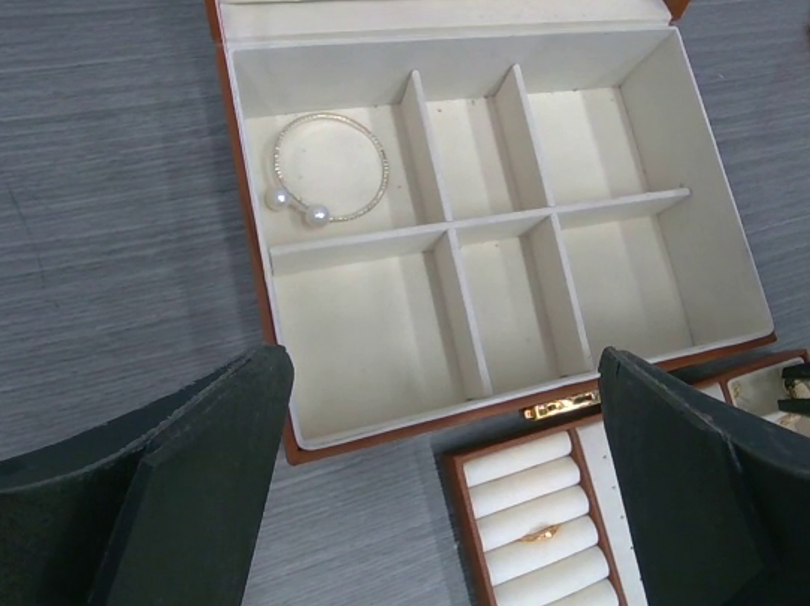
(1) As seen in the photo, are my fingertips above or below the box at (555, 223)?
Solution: Below.
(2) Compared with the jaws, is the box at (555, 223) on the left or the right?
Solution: Right.
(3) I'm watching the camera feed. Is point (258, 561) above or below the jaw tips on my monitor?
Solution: Below.
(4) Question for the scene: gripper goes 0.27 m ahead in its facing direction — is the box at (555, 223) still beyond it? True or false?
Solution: False.
